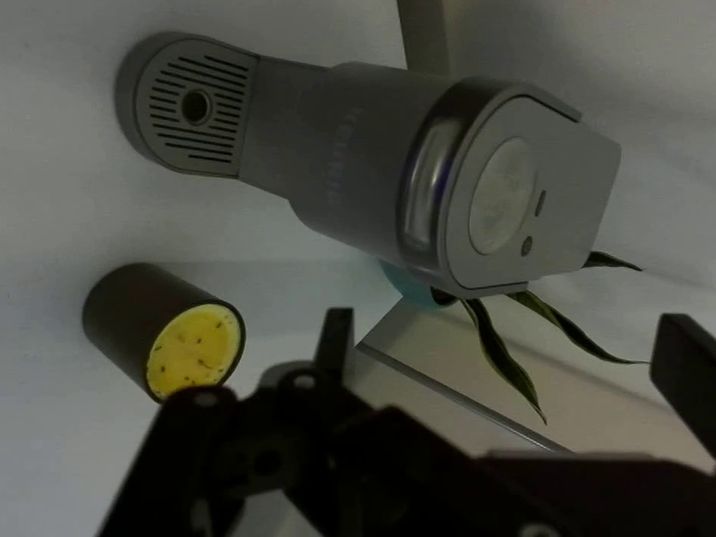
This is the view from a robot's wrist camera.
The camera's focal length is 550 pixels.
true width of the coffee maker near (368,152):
11cm
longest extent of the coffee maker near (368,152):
38cm
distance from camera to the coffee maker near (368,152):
31cm
